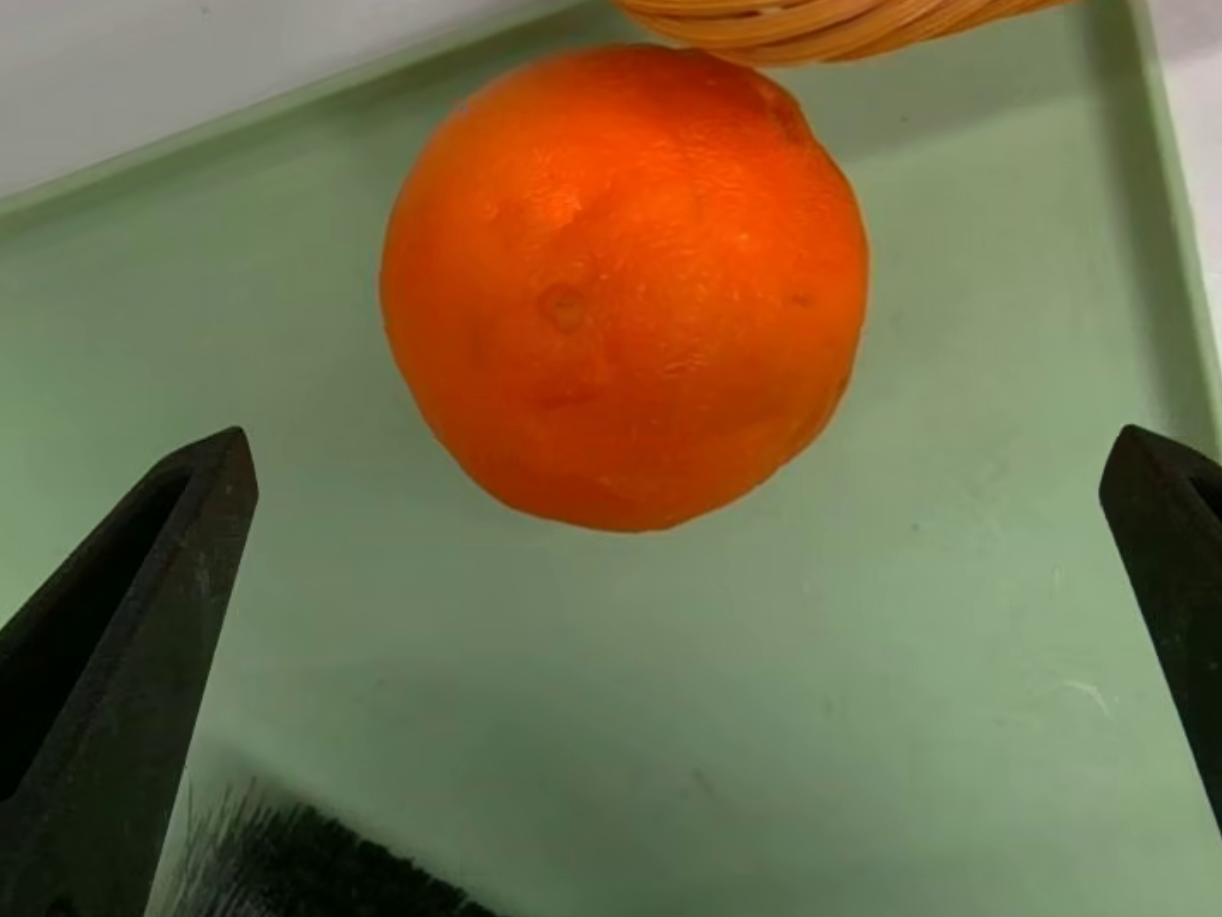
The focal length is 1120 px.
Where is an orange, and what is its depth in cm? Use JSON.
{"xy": [627, 236], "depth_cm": 13.9}
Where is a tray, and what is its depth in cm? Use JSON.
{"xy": [771, 739], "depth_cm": 23.0}
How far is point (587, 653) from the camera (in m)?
0.231
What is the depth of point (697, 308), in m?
0.141
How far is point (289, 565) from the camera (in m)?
0.236
